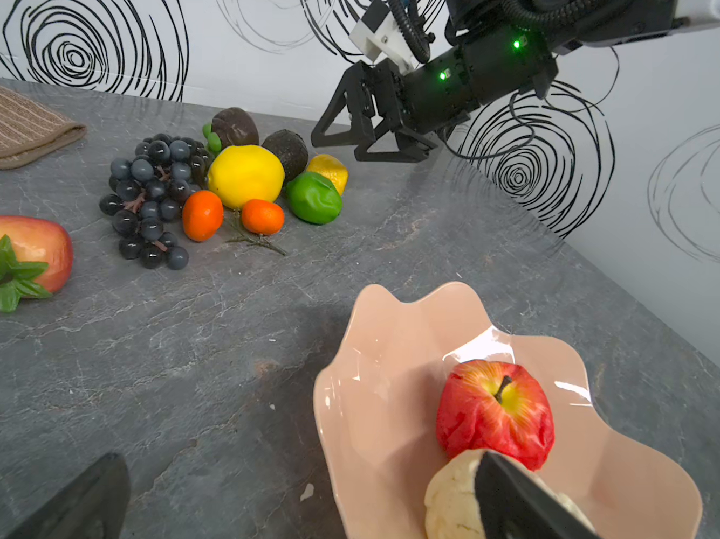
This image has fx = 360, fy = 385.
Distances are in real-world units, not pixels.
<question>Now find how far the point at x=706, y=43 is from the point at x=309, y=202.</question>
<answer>25.5 inches</answer>
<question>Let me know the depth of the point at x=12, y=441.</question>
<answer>6.5 inches</answer>
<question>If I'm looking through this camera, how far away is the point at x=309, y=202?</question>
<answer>15.7 inches</answer>
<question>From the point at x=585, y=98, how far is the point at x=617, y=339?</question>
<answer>17.1 inches</answer>
